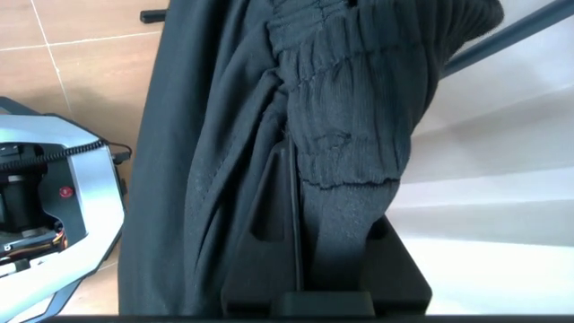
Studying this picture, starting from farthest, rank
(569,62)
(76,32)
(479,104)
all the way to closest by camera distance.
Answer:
(76,32) > (479,104) > (569,62)

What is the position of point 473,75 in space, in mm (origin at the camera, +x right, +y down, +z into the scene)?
(384, -173, 578)

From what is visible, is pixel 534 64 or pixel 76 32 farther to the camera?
pixel 76 32

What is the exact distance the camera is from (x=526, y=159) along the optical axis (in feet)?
1.814

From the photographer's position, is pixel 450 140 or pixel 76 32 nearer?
pixel 450 140

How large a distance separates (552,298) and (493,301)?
174mm

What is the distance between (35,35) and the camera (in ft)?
3.397

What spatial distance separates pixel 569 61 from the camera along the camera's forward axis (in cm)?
44.0

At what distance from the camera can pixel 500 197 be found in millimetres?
635

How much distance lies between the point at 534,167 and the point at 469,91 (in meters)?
0.190

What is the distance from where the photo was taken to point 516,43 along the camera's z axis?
0.483m

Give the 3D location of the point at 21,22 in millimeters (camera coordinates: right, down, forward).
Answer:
(-933, -493, 1018)

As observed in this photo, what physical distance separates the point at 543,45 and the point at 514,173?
25.6 centimetres

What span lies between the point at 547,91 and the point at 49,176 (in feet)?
3.757

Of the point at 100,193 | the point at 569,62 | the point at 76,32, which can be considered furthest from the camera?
the point at 76,32

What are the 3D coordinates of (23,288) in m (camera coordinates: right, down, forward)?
(-0.621, 0.305, 0.681)

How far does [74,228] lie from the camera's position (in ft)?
2.599

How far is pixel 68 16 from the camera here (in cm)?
110.1

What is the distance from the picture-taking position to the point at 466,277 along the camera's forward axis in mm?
837

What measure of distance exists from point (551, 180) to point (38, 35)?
5.138 ft

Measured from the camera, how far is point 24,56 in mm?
1010

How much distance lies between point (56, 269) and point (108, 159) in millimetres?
317

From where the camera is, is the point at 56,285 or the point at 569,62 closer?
the point at 569,62
